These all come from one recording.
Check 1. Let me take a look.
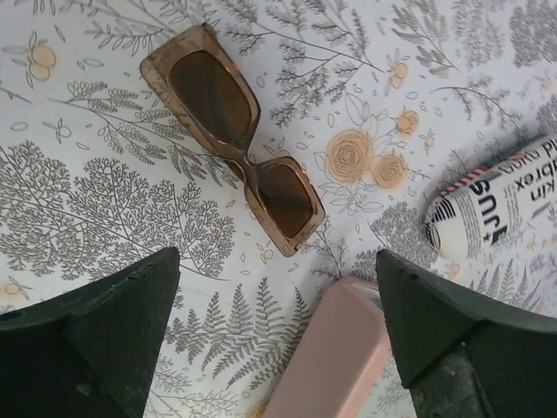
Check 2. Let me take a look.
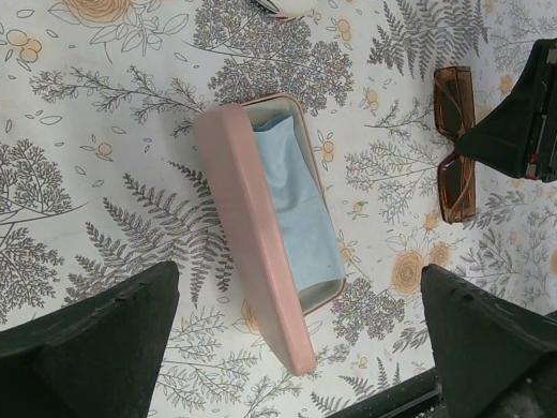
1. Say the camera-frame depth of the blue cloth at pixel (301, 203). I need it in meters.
0.324 metres
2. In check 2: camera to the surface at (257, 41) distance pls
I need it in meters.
0.299 metres
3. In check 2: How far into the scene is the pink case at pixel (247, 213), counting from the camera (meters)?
0.219 metres
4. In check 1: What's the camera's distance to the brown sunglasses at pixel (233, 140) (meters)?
0.189 metres
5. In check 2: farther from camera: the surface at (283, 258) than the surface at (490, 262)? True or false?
false
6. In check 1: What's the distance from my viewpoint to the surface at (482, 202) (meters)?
0.268 metres
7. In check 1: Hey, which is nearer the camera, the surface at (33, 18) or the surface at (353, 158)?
the surface at (33, 18)
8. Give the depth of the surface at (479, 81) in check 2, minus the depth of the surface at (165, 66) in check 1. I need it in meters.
0.240 metres
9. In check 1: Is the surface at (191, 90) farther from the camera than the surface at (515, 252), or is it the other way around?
the surface at (515, 252)
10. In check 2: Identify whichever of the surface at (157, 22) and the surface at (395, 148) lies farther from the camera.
the surface at (395, 148)
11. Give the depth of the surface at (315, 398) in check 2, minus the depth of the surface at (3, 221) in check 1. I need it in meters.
0.167 metres
